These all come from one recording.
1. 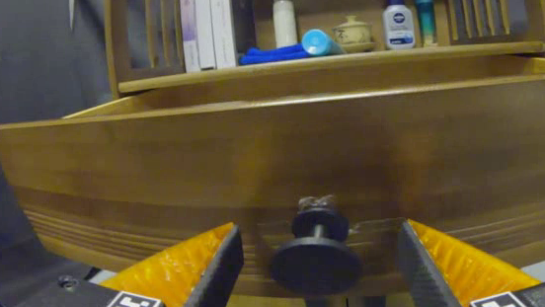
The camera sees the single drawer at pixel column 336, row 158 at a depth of 138 mm.
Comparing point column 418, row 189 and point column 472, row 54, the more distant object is point column 472, row 54.
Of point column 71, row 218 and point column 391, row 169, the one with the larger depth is point column 71, row 218.
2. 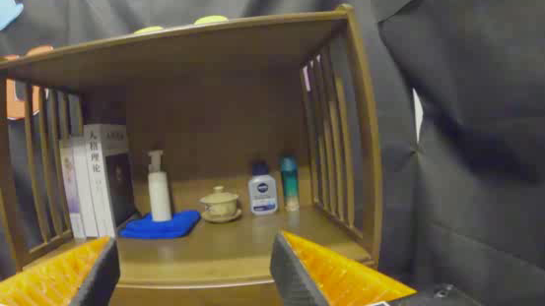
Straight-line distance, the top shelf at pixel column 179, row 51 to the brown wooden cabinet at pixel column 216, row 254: 389 mm.
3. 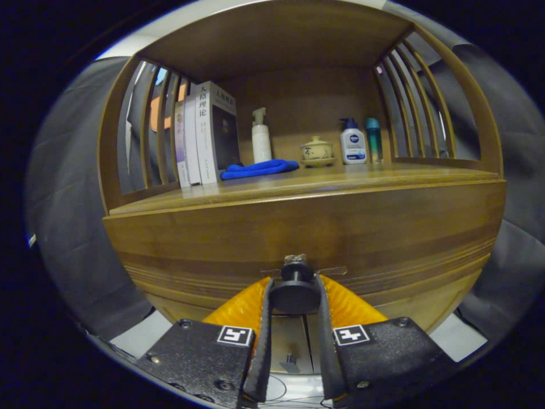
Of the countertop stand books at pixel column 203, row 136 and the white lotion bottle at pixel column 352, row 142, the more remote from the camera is the white lotion bottle.
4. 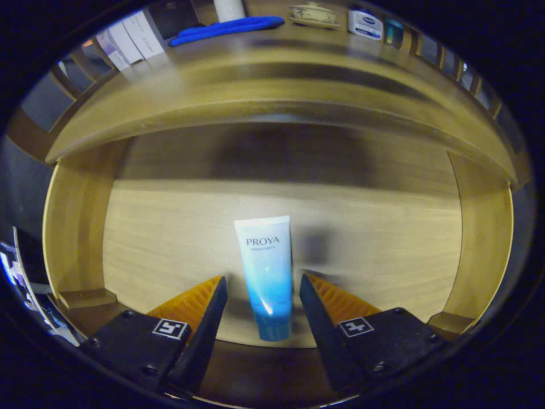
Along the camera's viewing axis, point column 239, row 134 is 198 mm out.
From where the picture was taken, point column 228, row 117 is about 67 mm away.
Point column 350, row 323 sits 66 mm from the camera.
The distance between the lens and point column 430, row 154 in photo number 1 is 130 mm.
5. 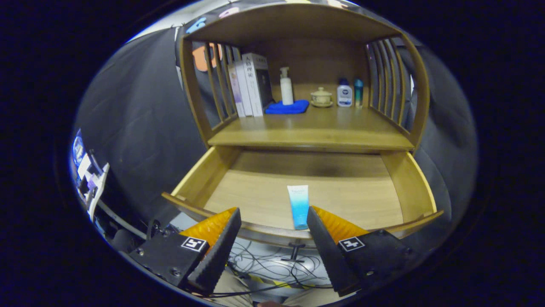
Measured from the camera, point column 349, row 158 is 388 mm away.
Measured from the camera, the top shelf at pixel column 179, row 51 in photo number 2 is 454 mm away.
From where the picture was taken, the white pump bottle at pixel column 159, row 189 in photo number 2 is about 677 mm away.
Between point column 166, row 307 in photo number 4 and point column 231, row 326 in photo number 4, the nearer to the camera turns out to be point column 166, row 307 in photo number 4.
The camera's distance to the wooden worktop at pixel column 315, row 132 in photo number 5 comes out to 302 mm.
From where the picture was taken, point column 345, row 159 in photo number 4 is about 182 mm away.
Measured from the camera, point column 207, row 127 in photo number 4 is 203 mm away.
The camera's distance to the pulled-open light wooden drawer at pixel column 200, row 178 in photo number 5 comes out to 290 mm.
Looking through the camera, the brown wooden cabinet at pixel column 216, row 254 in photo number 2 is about 507 mm away.
